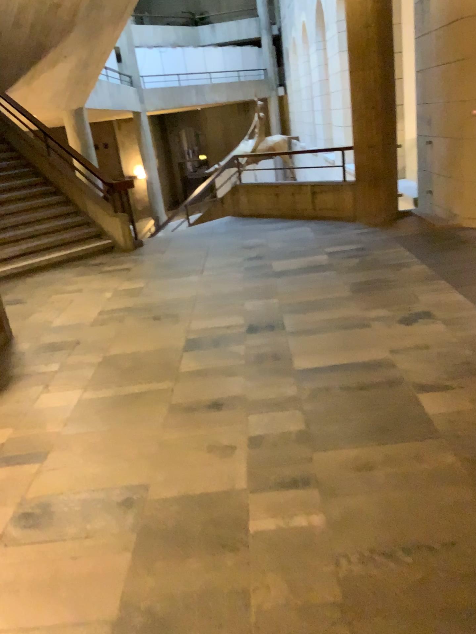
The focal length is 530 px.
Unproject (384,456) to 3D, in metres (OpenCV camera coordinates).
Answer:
(0.65, 0.62, 2.37)

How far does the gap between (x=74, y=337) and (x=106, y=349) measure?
0.50 m

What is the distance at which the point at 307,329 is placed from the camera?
12.6 feet

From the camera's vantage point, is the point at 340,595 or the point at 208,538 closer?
the point at 340,595

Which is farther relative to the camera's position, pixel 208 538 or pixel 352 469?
pixel 352 469

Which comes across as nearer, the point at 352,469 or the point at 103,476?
the point at 352,469

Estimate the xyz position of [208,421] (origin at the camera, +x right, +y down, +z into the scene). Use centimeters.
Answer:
(-16, 57, 288)

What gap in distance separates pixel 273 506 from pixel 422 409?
979mm

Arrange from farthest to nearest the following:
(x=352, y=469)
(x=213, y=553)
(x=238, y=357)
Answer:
(x=238, y=357) → (x=352, y=469) → (x=213, y=553)

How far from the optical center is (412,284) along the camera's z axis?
439cm

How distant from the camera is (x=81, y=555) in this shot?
2079mm

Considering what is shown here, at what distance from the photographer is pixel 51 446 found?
2866 mm

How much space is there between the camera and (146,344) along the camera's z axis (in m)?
4.06

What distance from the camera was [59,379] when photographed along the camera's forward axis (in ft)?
12.1

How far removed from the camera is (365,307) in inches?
161

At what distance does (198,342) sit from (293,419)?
1341 mm

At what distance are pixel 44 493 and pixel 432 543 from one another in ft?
5.56

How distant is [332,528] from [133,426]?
52.4 inches

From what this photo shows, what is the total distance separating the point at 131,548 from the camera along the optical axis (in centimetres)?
207

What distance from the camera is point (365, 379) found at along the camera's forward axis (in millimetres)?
3059

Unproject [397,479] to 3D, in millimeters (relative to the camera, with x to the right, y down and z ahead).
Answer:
(665, 675, 2225)

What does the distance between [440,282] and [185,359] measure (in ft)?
7.18

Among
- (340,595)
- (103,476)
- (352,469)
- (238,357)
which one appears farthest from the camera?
(238,357)
